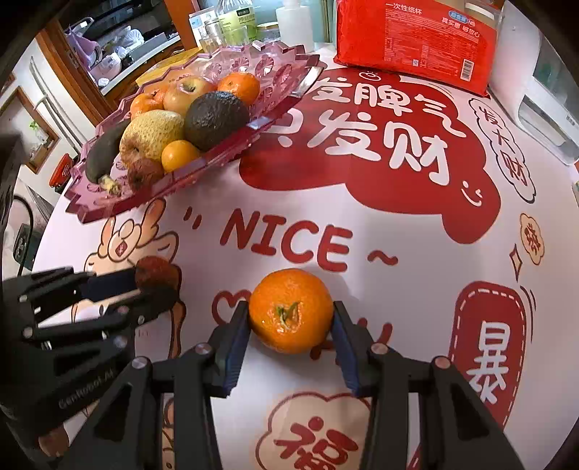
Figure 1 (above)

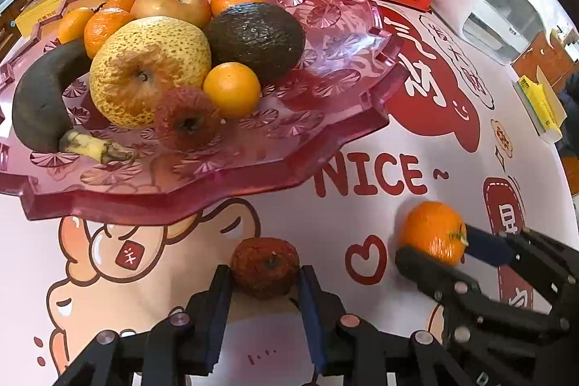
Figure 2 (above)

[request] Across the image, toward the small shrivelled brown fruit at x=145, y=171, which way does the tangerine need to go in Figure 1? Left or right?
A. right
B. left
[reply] B. left
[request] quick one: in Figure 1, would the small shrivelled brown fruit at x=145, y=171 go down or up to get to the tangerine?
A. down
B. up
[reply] A. down
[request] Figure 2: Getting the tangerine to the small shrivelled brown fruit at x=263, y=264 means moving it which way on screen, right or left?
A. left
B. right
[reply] A. left
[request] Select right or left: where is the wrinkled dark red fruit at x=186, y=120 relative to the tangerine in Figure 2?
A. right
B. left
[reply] B. left
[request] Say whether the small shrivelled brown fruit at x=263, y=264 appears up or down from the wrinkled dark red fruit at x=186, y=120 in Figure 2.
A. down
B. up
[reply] A. down
